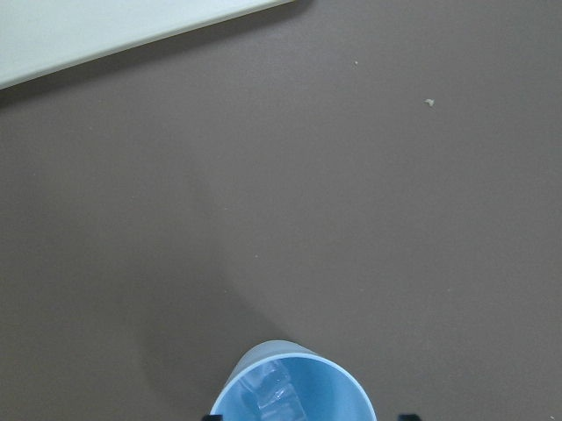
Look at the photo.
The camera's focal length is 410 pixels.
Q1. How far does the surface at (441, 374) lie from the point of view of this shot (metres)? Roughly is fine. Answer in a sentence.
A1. The surface at (441, 374) lies at roughly 0.27 m from the camera.

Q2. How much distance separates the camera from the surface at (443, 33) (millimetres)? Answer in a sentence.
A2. The depth of the surface at (443, 33) is 296 mm.

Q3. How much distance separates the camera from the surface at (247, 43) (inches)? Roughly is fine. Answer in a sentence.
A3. The camera is separated from the surface at (247, 43) by 11 in.

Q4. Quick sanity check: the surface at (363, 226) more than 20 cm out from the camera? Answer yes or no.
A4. yes

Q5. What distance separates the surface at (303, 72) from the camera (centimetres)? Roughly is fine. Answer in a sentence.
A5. Measured from the camera, the surface at (303, 72) is 28 cm away.

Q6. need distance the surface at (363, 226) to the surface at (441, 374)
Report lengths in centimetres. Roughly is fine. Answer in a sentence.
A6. The segment joining the surface at (363, 226) and the surface at (441, 374) has a length of 11 cm.

